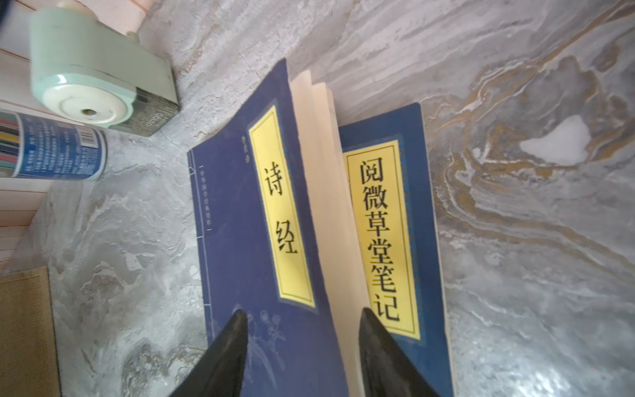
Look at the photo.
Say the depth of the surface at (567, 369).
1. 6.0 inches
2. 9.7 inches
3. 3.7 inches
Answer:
3
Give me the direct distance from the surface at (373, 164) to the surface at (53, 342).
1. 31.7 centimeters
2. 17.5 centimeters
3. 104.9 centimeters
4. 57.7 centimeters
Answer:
4
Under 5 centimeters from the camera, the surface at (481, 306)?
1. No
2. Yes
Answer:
1
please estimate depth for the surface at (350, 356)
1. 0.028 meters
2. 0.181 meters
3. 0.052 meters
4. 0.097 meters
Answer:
4
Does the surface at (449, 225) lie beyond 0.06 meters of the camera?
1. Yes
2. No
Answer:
1
